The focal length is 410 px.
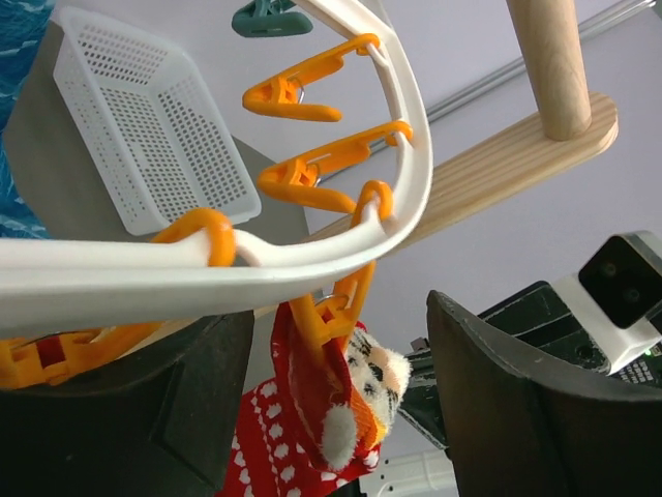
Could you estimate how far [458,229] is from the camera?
986 mm

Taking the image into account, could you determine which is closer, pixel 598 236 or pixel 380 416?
pixel 380 416

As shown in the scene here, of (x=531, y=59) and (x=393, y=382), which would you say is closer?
(x=393, y=382)

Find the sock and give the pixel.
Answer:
(300, 425)

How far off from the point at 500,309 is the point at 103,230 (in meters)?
0.555

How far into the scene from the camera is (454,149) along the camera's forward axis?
1041mm

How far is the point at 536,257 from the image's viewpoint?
0.896 meters

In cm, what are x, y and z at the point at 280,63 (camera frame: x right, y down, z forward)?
(-11.6, -38.6, 83.7)

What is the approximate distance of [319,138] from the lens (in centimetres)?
108.2

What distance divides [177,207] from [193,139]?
15.0 cm

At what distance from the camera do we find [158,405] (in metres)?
0.075

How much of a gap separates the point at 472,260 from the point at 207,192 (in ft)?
2.005

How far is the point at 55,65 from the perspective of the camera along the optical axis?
2.010 ft

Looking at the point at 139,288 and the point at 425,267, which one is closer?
the point at 139,288

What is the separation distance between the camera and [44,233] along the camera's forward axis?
1.522 feet

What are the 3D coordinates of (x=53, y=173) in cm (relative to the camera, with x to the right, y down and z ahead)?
(-38.7, -10.3, 54.6)

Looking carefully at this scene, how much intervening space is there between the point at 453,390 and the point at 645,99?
1049 mm

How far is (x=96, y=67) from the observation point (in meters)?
0.658
